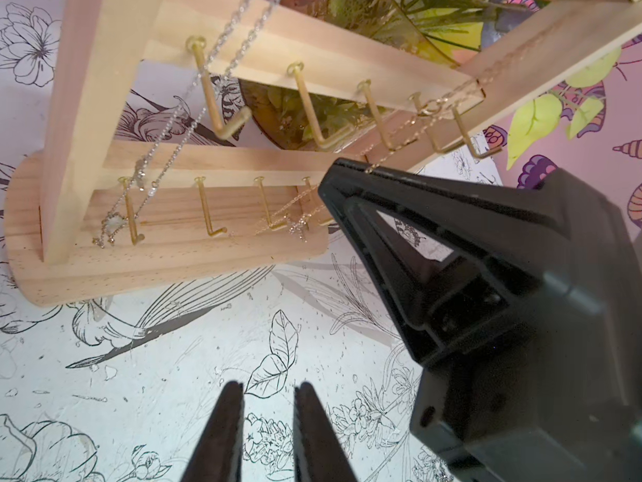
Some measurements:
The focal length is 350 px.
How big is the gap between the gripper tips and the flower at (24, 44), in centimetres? Roughly 28.2 cm.
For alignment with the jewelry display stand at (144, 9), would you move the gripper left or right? It's left for the jewelry display stand at (144, 9).
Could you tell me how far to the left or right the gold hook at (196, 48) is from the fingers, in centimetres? For the gold hook at (196, 48): 2.2 cm left.
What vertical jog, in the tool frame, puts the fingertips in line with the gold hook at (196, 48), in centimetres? Go 8.0 cm up.
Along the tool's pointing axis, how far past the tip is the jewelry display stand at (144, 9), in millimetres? That'd be 24 mm.
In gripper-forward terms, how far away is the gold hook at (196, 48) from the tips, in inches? 2.0 in more.
